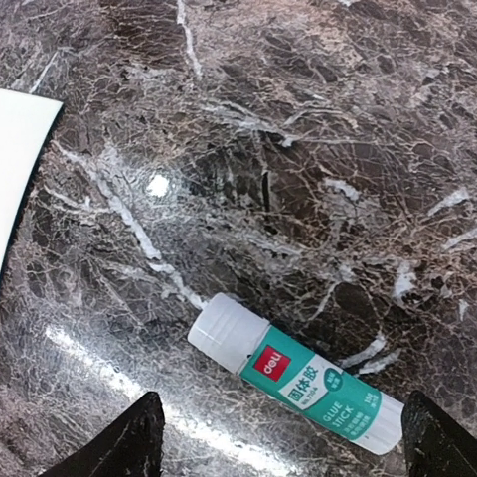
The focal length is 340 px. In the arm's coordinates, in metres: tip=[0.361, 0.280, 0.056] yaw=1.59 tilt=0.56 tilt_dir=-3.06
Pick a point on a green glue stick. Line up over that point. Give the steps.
Green glue stick: pixel (230, 333)
Spot straight below the gripper: (285, 390)
Gap right in the image: about -0.021 m
Gap up in the image: about 0.020 m
Image right, in the arm's axes = (cos(yaw), sin(yaw)) = (cos(1.59), sin(1.59)) = (-0.019, 1.000)
Image up, in the arm's axes = (-sin(yaw), cos(yaw)) = (-1.000, -0.019)
Move = gap right * image right + gap up * image up = -0.021 * (-0.019, 1.000) + 0.020 * (-1.000, -0.019) = (-0.020, -0.021) m
Goal = tip + move = (0.361, 0.280) + (-0.020, -0.021) = (0.341, 0.259) m
Distance to move = sqrt((-0.020)^2 + (-0.021)^2) = 0.029 m
Lined up before moving (within 0.02 m)? 0.029 >= 0.02, so no
